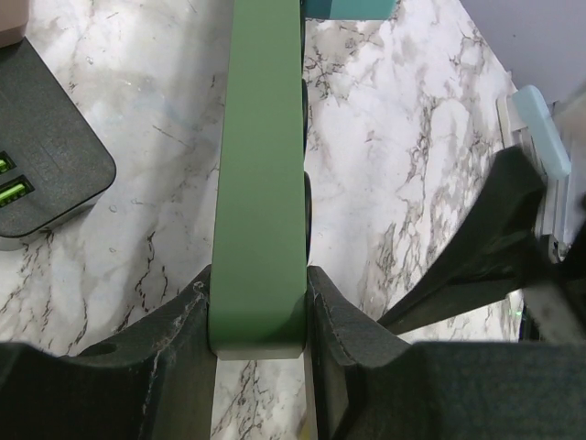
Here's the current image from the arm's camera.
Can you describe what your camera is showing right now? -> My black gripper fingers are around a long green bar-shaped object above a white marble-patterned surface, with a dark grey box with green slots to the left.
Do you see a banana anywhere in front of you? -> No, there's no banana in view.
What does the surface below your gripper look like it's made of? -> It looks like white marble with dark veins, or a marble-patterned material.
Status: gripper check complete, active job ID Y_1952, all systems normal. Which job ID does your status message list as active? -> Y_1952
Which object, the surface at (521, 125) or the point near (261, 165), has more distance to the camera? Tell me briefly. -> Farther: the surface at (521, 125)
